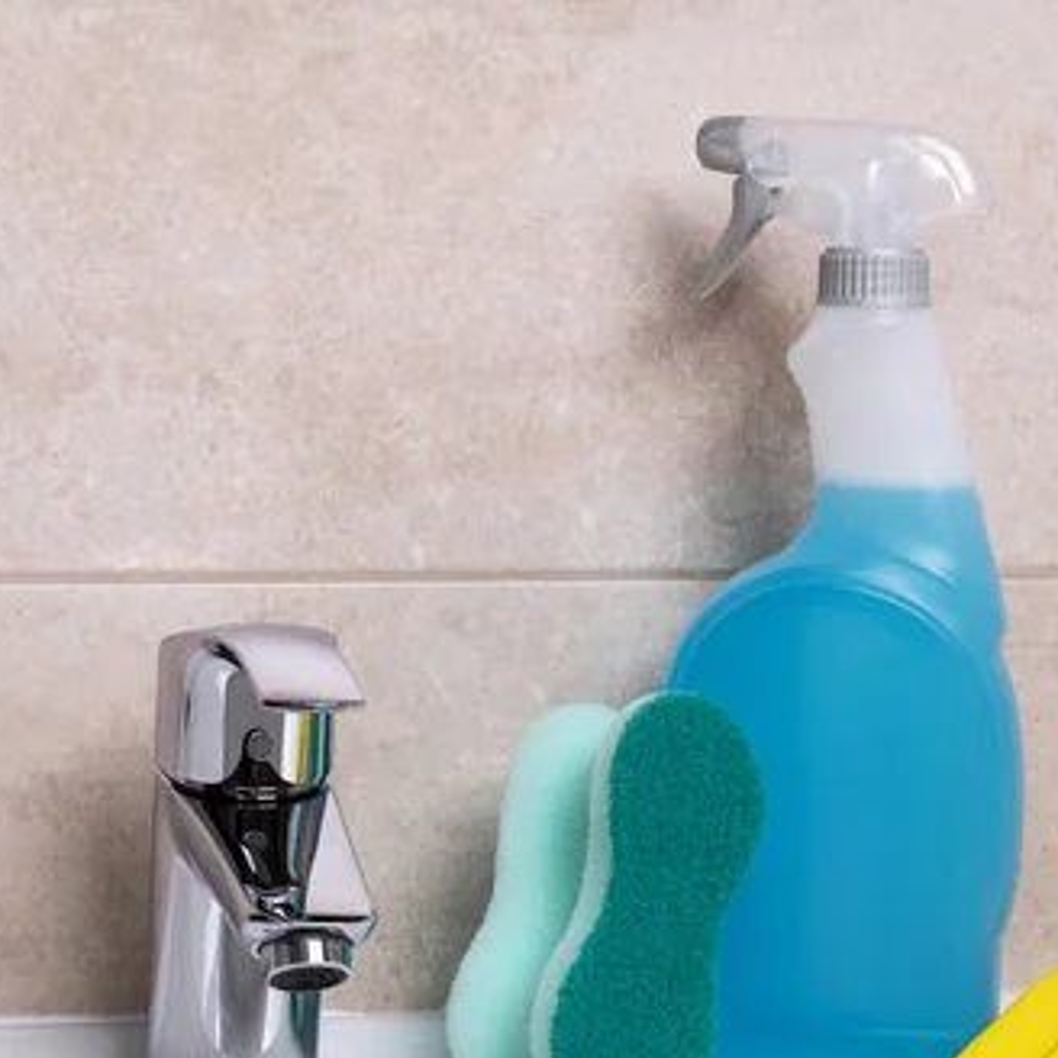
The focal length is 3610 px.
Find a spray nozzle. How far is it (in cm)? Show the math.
Position in the image: (833, 185)
Edges: (701, 162), (978, 185)
Span in pixels = sqrt((978 - 701)^2 + (185 - 162)^2) = 278 px
Physical span: about 8.3 cm
Distance from the camera = focal length * physical span / span in pixels = 3610 * 8.3 / 278 = 107.8 cm
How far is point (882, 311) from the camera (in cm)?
106.4
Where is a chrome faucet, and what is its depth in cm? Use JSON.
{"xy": [249, 872], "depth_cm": 101.1}
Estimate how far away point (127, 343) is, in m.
1.103
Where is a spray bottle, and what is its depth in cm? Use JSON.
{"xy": [866, 659], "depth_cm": 105.4}
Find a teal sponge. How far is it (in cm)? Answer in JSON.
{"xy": [649, 924], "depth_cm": 101.2}
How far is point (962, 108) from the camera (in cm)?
113.8
